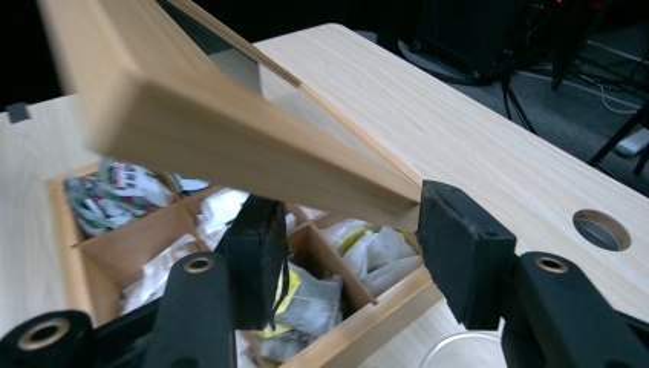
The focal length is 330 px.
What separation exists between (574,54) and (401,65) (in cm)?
140.0

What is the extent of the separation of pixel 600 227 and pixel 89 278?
455mm

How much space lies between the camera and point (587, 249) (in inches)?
12.23

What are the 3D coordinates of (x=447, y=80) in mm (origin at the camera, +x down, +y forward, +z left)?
(-519, 1671, -624)

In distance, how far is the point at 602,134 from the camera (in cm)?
144.0

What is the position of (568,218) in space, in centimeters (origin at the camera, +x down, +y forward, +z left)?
(3.5, 33.5, -24.8)

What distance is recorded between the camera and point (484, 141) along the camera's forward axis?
414 millimetres

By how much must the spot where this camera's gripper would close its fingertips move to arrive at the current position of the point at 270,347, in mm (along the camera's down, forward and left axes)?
(93, 90, 42)

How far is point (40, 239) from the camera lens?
12.06 inches

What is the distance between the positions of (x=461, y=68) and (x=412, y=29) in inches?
12.51

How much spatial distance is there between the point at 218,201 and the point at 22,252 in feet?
0.657

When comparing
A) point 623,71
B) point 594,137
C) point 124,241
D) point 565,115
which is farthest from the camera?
point 623,71

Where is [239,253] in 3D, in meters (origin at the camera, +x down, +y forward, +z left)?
(0.014, 0.067, 0.017)

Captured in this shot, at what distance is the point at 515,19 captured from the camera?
4.841ft

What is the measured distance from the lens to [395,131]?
1.394 feet

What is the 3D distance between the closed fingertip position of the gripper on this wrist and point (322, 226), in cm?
13.0

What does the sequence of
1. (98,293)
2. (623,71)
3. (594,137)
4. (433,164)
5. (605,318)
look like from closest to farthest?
1. (605,318)
2. (98,293)
3. (433,164)
4. (594,137)
5. (623,71)

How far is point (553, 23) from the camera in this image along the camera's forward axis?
1664 mm

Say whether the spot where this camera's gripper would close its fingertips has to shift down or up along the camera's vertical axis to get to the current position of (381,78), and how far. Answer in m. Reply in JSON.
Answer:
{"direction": "up", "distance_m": 0.167}

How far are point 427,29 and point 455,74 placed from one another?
0.264m

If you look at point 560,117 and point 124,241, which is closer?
point 124,241

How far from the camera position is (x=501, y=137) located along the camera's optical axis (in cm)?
42.1

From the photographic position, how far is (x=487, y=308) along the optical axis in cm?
7.1

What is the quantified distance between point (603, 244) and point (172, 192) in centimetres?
39.8

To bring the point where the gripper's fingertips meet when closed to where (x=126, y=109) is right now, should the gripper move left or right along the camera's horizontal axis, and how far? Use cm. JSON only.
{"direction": "left", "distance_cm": 3.3}

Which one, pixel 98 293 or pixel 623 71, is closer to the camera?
pixel 98 293

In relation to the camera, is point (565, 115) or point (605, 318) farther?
point (565, 115)
